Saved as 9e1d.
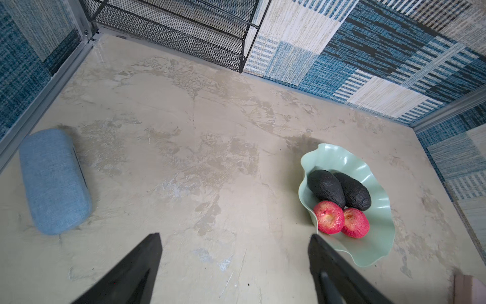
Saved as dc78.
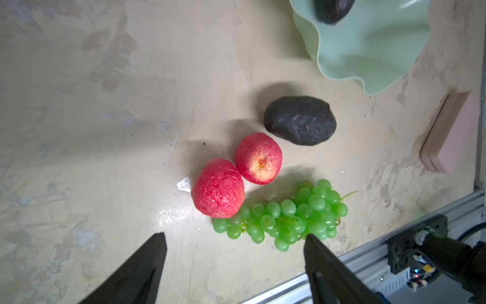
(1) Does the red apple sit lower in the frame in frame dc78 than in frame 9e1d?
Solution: no
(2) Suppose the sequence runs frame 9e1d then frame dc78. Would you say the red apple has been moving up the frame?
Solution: yes
